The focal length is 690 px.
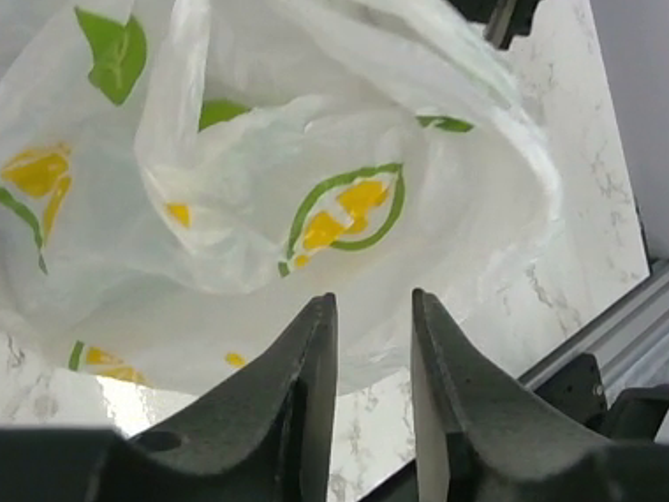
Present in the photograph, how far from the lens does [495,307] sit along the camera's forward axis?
59.5 centimetres

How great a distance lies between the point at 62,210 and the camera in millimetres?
265

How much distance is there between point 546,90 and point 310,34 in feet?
1.647

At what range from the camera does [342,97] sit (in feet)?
0.734

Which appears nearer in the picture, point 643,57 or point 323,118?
point 323,118

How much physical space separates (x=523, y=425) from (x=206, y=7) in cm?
14.0

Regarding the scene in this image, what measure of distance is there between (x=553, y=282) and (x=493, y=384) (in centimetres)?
57.5

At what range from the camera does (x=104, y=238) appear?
0.844 ft

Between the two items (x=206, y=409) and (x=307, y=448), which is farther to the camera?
(x=307, y=448)

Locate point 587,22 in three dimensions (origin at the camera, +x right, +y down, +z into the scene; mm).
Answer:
(256, -232, 673)

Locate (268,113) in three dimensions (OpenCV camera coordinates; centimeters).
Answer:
(-2.1, -4.4, 22.3)

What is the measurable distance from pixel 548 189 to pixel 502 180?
0.016 m

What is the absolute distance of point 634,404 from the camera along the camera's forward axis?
51.7 centimetres

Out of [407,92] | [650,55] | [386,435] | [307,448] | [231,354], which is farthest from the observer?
[650,55]

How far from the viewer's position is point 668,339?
755 millimetres

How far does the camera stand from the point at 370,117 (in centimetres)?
22.7

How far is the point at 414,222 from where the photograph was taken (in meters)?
0.236

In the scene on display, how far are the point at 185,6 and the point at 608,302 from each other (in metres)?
0.621

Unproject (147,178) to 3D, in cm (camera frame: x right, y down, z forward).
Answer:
(-5.3, -2.1, 19.9)

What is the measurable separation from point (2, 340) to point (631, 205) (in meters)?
0.609

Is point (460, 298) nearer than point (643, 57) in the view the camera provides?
Yes

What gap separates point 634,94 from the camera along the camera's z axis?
0.746m

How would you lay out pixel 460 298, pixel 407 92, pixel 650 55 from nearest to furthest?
pixel 407 92, pixel 460 298, pixel 650 55
